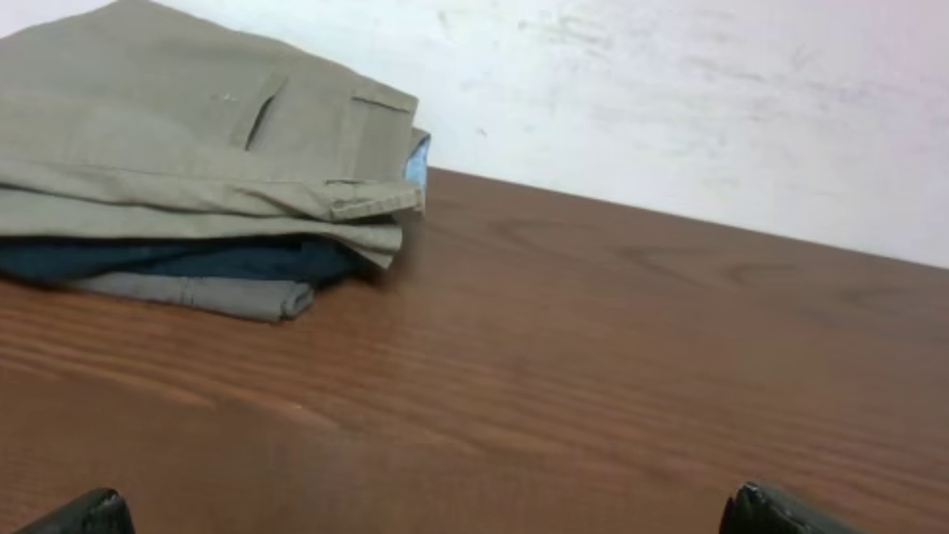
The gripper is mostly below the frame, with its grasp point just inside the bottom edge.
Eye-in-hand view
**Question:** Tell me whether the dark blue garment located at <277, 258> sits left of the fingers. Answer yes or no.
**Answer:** Yes.

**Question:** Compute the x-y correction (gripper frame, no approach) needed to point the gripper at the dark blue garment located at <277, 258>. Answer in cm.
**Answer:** Left 8.9 cm, then down 6.8 cm.

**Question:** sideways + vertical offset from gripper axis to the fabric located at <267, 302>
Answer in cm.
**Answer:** Left 9.4 cm, then down 9.1 cm.

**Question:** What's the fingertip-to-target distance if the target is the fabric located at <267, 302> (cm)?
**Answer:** Roughly 28.7 cm.

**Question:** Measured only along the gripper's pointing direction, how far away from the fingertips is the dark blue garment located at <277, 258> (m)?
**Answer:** Roughly 0.267 m.

